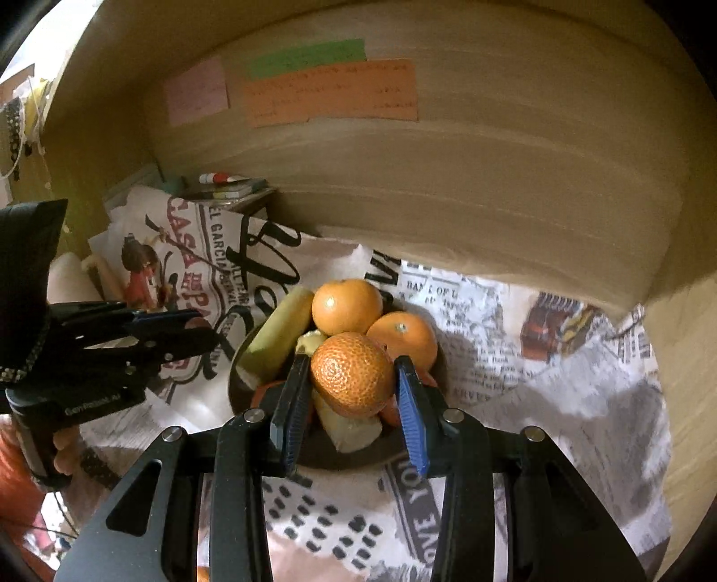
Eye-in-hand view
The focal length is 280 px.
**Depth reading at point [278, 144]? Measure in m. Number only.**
0.293

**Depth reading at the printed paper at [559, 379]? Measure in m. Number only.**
0.223

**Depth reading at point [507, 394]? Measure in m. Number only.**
0.220

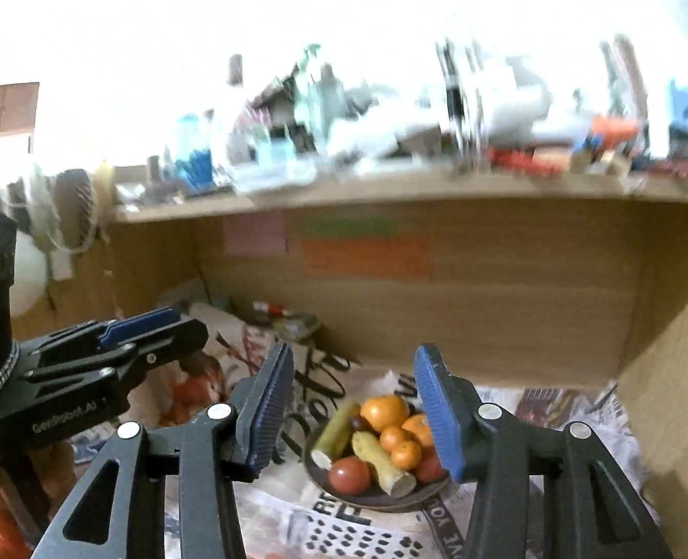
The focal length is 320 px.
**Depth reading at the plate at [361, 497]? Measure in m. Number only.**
0.294

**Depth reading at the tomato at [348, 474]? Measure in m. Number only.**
0.297

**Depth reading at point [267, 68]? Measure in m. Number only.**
0.456

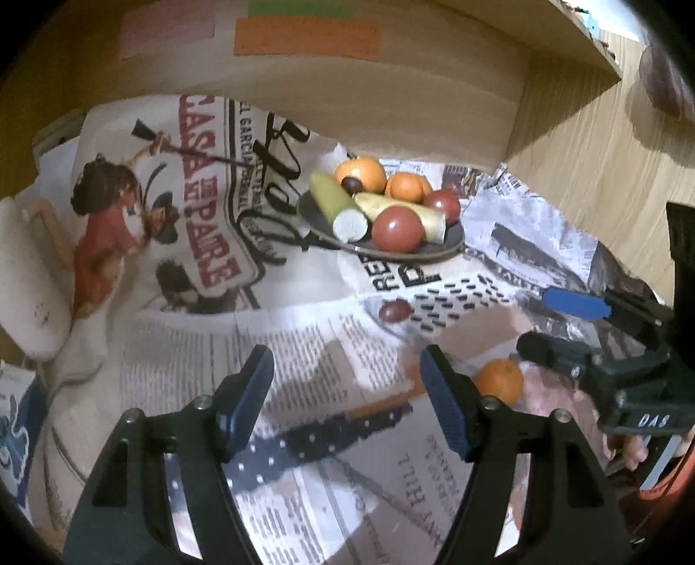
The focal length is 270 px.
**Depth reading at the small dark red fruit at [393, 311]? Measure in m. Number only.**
0.204

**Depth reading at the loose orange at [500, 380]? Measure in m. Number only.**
0.142

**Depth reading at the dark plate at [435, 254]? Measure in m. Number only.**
0.238

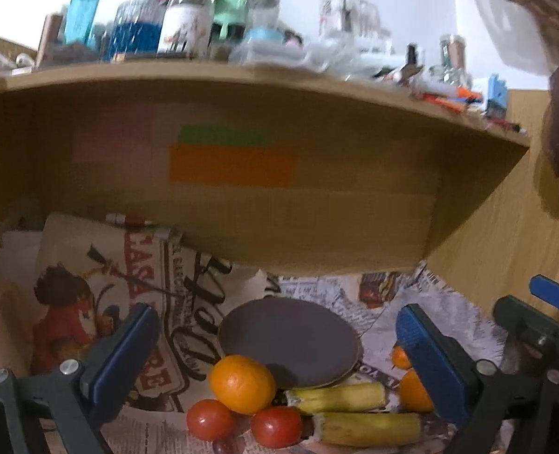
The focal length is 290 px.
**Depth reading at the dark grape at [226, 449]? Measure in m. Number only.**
0.204

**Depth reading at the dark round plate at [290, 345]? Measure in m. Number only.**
0.386

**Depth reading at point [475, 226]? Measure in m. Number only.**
0.438

